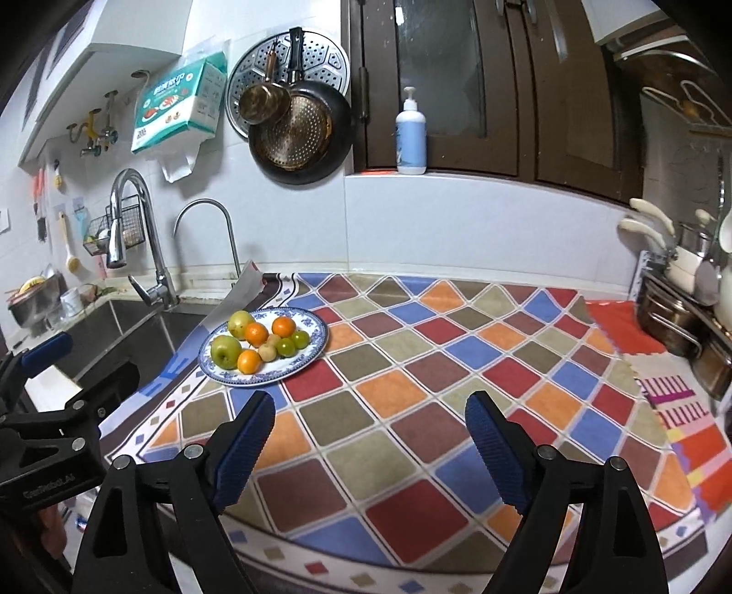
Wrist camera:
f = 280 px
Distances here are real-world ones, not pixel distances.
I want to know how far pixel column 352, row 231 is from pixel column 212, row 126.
40.6 cm.
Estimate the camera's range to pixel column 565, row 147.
44.0 cm.
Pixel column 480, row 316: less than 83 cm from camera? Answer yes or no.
Yes.
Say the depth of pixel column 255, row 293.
59.4 cm.
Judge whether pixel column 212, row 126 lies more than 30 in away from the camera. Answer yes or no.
No.
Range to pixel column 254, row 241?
61.0 cm.
